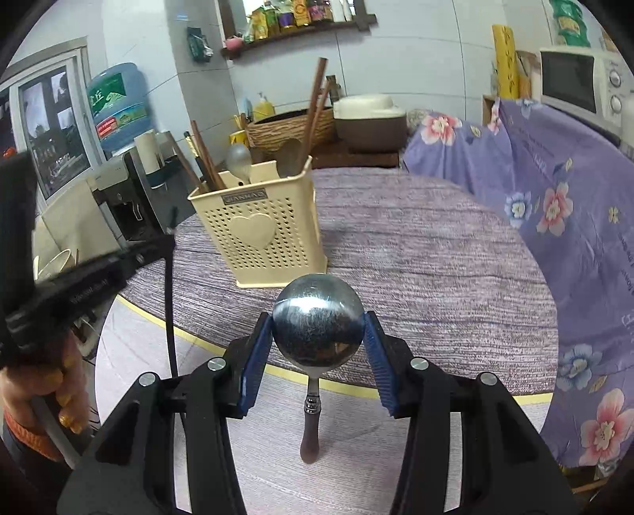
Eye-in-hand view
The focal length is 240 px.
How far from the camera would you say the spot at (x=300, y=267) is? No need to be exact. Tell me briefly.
311 millimeters, roughly.
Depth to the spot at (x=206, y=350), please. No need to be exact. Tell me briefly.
Maybe 270 millimeters.
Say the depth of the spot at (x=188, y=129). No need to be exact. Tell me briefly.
The camera is 844 millimeters from the spot at (x=188, y=129).
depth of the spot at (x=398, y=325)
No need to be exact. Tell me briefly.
Around 255 millimeters.
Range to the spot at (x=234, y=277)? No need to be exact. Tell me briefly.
Depth: 371 millimeters.
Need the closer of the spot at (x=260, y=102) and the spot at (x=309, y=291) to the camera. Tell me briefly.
The closer one is the spot at (x=309, y=291).
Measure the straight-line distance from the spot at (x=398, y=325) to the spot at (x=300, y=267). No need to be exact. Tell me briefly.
They're about 140 millimeters apart.
